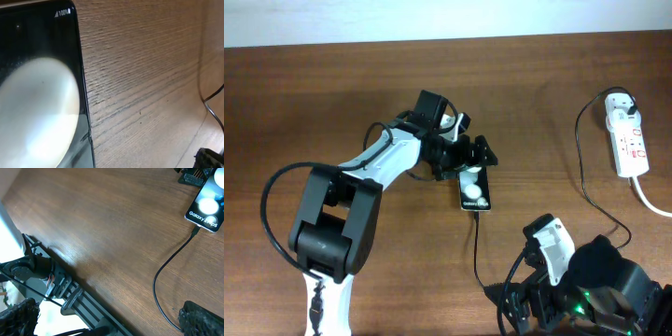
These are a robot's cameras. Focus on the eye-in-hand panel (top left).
### What about the phone at pixel (4, 100), within 10cm of the jaw tips?
yes

